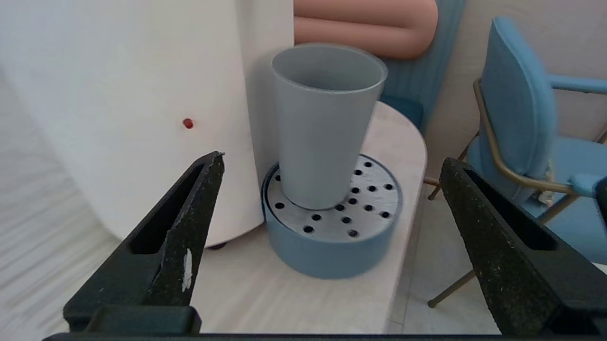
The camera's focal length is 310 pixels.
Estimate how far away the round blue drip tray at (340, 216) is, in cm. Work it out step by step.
True span: about 12.0 cm
Edges: (266, 225), (401, 210)
Span in pixels = sqrt((401 - 266)^2 + (225 - 210)^2) = 136 px
Distance from the camera = focal length * true span / span in pixels = 310 * 12.0 / 136 = 27.4 cm
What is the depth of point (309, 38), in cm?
108.2
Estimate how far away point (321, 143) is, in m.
0.223
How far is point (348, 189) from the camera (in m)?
0.279
